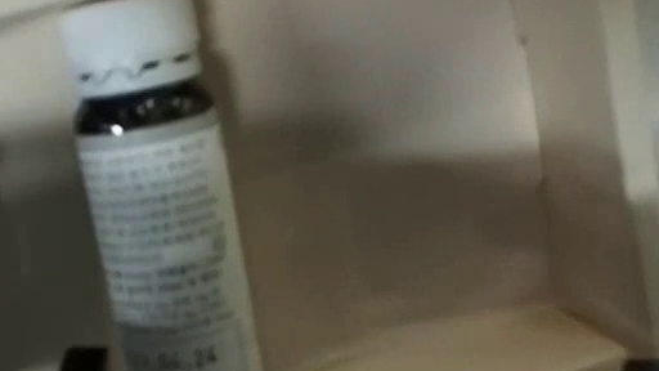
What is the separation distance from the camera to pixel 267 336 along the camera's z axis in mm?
185

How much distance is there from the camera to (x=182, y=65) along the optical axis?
154 mm

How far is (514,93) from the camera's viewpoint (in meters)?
0.19

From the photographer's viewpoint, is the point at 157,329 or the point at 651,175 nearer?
the point at 157,329

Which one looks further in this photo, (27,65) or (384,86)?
(384,86)

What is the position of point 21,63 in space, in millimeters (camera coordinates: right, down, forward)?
(-53, -21, 160)

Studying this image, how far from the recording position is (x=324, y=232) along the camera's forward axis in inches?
7.29

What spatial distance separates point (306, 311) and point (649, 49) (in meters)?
0.09

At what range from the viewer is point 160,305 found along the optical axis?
154mm

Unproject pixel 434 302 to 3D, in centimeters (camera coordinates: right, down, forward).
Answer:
(2.1, 2.4, 19.6)

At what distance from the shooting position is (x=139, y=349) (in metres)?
0.16

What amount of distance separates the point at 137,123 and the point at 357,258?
0.06 meters

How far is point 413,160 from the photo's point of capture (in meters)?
0.19

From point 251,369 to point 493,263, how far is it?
0.06 metres

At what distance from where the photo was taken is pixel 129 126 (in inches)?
5.87

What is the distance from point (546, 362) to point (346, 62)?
0.224 feet

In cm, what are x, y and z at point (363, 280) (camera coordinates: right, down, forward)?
(0.6, 1.9, 19.0)

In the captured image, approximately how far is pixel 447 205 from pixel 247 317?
0.168ft

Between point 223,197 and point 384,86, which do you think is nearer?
point 223,197

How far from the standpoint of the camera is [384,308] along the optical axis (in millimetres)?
192

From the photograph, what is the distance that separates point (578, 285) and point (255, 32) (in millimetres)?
82
